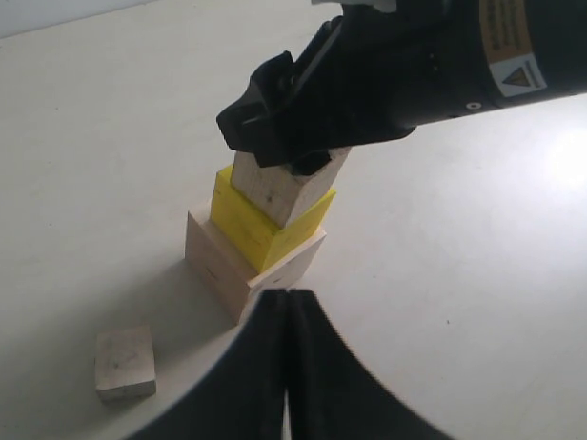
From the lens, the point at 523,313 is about 471mm away.
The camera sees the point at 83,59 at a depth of 528mm.
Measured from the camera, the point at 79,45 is 538mm away.
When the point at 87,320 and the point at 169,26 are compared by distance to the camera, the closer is the point at 87,320.
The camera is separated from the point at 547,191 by 567mm.
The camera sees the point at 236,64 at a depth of 574mm.
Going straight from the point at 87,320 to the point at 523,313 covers 401mm.
